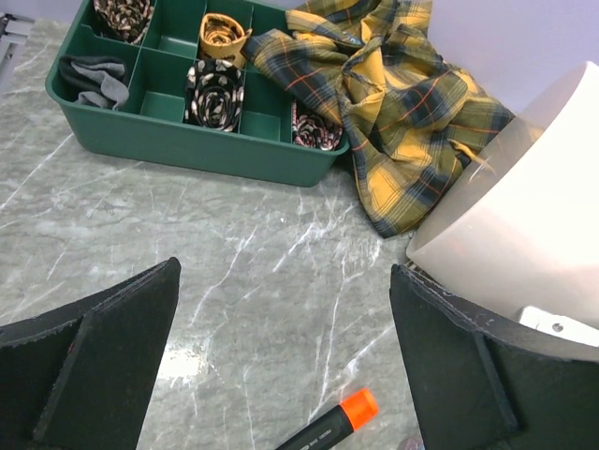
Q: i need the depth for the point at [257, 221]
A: 42.9 cm
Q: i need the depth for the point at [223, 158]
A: 41.2 cm
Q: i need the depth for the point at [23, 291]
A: 33.1 cm
